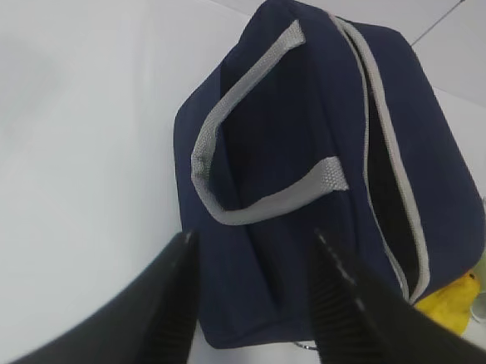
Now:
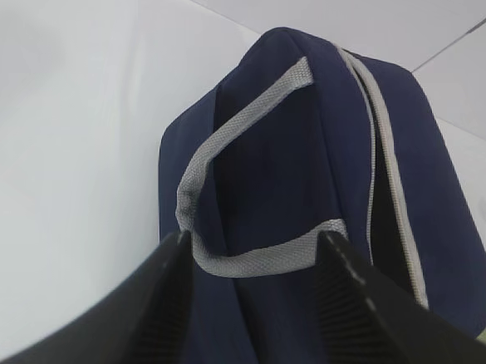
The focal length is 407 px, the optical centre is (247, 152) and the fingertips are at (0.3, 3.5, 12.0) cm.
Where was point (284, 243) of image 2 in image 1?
[288, 187]
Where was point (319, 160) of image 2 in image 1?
[315, 109]
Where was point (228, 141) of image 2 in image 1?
[234, 105]
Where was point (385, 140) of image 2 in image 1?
[376, 91]
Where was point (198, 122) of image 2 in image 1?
[206, 97]
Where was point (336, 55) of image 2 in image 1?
[327, 19]
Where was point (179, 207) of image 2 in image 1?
[194, 171]
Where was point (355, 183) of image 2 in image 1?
[349, 127]
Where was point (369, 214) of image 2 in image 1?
[365, 158]
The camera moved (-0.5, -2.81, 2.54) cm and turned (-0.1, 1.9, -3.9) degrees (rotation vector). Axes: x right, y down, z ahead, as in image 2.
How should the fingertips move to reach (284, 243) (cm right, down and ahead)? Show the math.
In image 1: (288, 187)
Lens distortion: small
Without the rotation = (288, 187) rotated by (0.1, -1.9, 3.9) degrees = (272, 188)
Shift in y = 188 - 243 = -55 px
Pixels from centre = 188 - 152 = 36 px
Depth = (focal length · move down - pixels from centre · move ahead) / shift = (407 · (-2.81) - 36 · 2.54) / (-55) = (-1143.67 - 91.44) / (-55) = -1235.11 / (-55) = 22.5 cm
Right of the camera = (x - centre x) · depth / focal length = (284 - 247) · 22.5 / 407 = 2.0 cm
Down from the camera = (y - centre y) · depth / focal length = (243 - 152) · 22.5 / 407 = 5.0 cm
Offset = (right, down, depth) - fingertips = (2.0, 5.0, 22.5) - (0.3, 3.5, 12.0) = (1.7, 1.5, 10.5) cm
If I closed now, would that point be between the fingertips? no
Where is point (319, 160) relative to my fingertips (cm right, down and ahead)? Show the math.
In image 1: (315, 109)
Lens distortion: small
Without the rotation = (315, 109) rotated by (0.1, -1.9, 3.9) degrees = (304, 113)
Shift in y = 113 - 160 = -47 px
Pixels from centre = 113 - 152 = -39 px
Depth = (focal length · move down - pixels from centre · move ahead) / shift = (407 · (-2.81) - (-39) · 2.54) / (-47) = (-1143.67 - (-99.06)) / (-47) = -1044.61 / (-47) = 22.2 cm
Right of the camera = (x - centre x) · depth / focal length = (319 - 247) · 22.2 / 407 = 3.9 cm
Down from the camera = (y - centre y) · depth / focal length = (160 - 152) · 22.2 / 407 = 0.4 cm
Offset = (right, down, depth) - fingertips = (3.9, 0.4, 22.2) - (0.3, 3.5, 12.0) = (3.6, -3.1, 10.2) cm
If I closed now, would that point be between the fingertips? no
